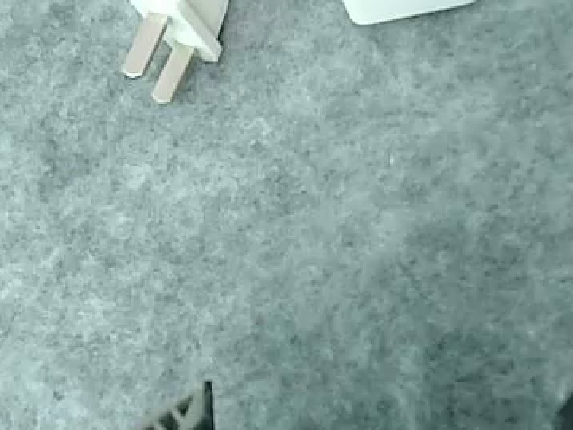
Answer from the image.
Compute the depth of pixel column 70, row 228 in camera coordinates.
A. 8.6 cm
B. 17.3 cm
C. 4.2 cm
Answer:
B
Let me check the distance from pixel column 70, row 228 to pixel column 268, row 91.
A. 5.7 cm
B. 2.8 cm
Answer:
A
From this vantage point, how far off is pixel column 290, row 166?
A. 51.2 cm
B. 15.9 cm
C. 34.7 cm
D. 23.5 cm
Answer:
B
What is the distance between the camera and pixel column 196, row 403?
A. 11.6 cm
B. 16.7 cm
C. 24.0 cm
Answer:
A
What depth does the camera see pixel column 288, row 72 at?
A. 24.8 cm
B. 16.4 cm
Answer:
B
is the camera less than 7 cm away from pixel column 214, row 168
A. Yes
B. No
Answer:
B
